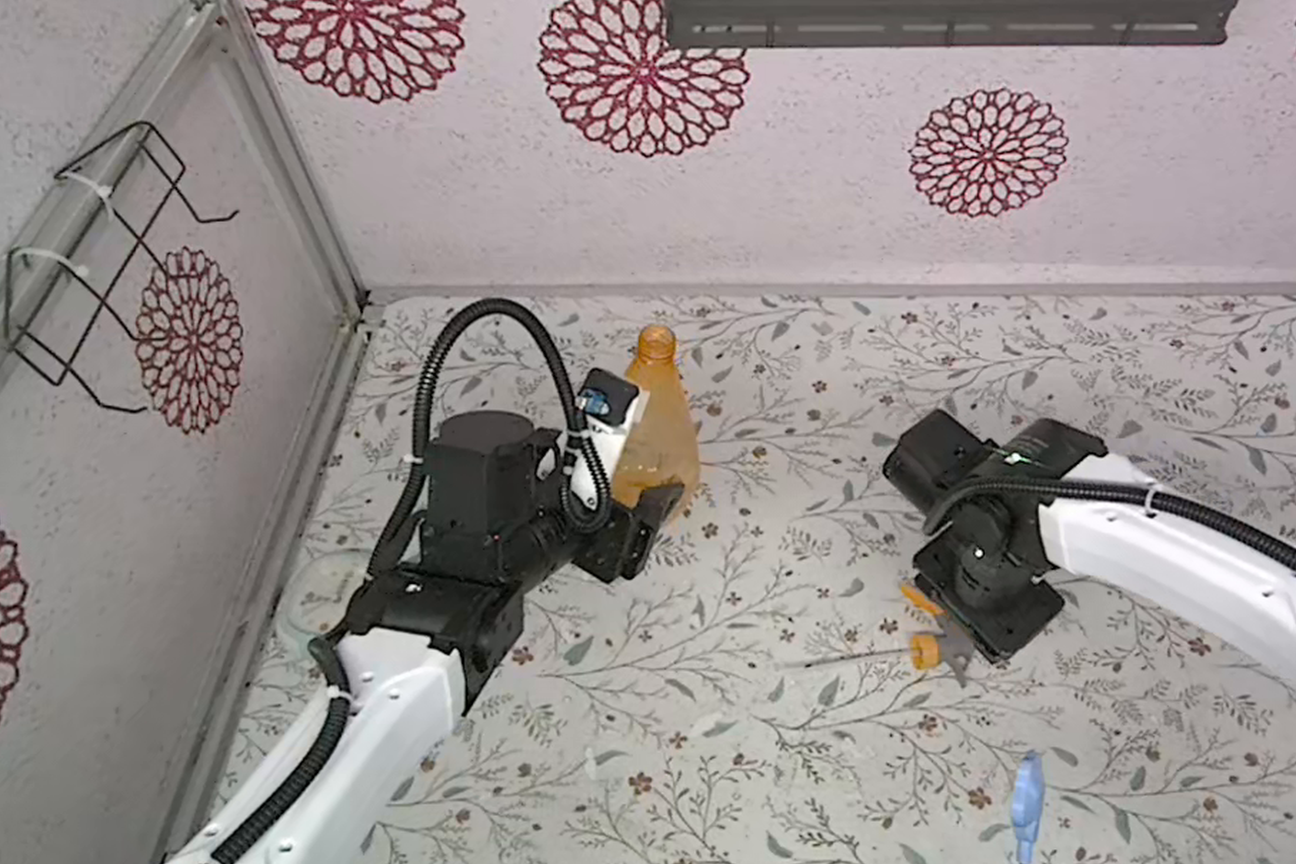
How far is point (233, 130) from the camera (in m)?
1.047
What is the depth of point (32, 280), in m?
0.731
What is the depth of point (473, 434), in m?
0.640
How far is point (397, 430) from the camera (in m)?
1.111
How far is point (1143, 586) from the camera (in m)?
0.583
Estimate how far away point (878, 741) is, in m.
0.903
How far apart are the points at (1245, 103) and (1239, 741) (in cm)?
63.4
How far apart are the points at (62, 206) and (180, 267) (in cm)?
17.9
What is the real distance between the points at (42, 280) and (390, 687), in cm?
43.6
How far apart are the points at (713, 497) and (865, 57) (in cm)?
46.4
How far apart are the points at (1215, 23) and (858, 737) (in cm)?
68.1
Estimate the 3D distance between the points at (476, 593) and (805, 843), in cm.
39.5
